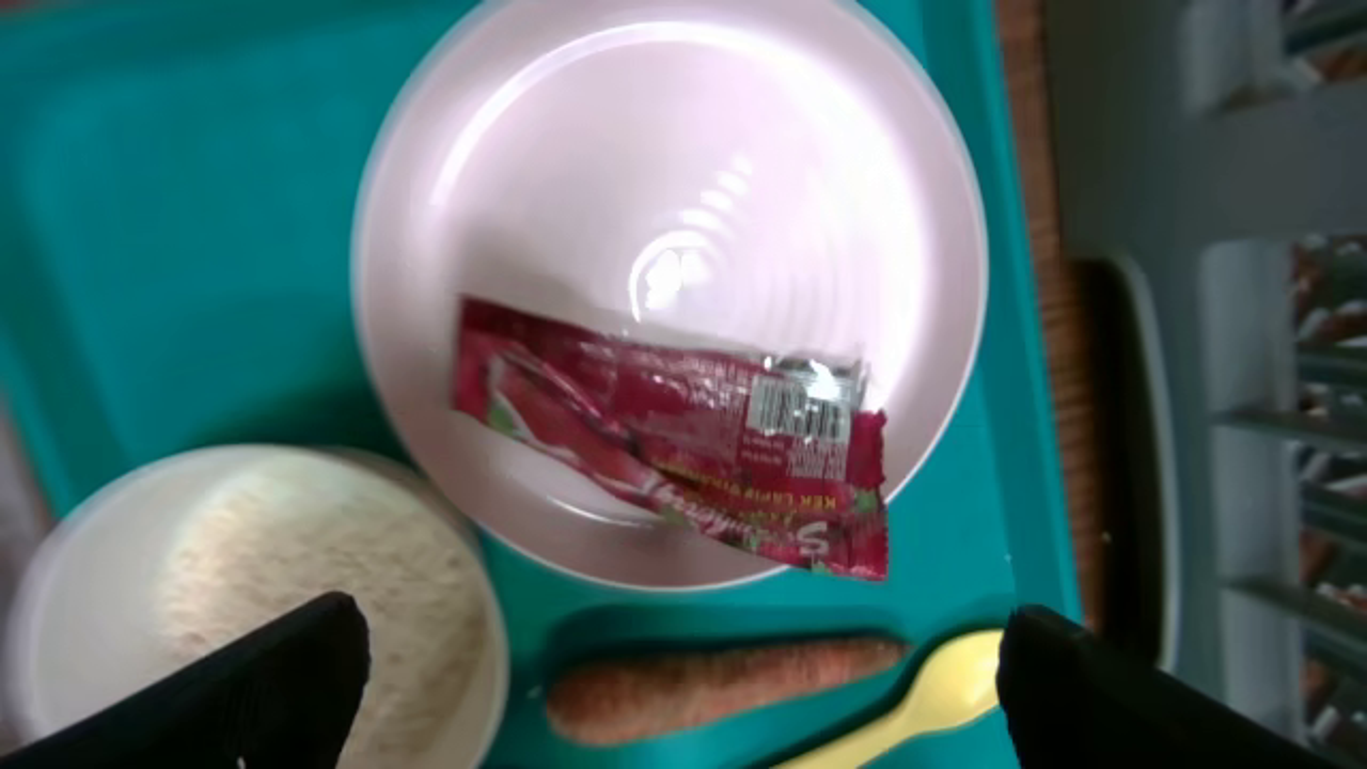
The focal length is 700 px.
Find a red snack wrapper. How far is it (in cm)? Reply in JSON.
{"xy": [729, 438], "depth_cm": 21.8}
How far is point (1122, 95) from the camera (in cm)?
20.7
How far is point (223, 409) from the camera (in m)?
0.213
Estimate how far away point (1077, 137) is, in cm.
22.7
